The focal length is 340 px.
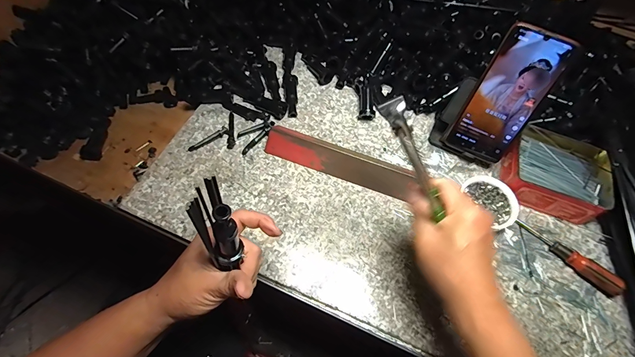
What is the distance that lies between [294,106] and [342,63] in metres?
0.113

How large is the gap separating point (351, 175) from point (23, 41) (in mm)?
496

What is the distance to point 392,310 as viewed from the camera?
0.379 metres

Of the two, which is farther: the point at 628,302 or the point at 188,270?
the point at 628,302

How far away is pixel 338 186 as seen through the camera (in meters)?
0.450

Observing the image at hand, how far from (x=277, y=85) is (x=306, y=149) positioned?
13.0 cm

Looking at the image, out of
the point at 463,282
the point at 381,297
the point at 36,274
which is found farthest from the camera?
the point at 36,274

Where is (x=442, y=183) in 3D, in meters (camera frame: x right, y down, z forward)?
(0.118, 0.005, 0.317)

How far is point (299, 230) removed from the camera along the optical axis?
0.416 metres

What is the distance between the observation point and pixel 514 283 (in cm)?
40.5

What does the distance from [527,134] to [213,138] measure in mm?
445

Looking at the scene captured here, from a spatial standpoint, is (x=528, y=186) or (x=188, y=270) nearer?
(x=188, y=270)

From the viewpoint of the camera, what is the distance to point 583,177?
0.456 meters

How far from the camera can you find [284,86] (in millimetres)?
519

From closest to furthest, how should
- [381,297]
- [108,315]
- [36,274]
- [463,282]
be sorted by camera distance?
[463,282], [108,315], [381,297], [36,274]

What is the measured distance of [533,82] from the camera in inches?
15.75

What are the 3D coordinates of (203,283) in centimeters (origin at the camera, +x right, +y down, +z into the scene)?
(-9.7, 9.0, 28.5)

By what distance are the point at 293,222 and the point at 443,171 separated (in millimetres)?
225

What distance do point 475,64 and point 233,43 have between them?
0.380 metres

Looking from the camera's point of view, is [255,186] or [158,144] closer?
[255,186]

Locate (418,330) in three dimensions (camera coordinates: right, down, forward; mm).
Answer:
(112, 168, 371)

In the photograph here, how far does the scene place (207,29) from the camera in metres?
0.526

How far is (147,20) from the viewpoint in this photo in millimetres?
507
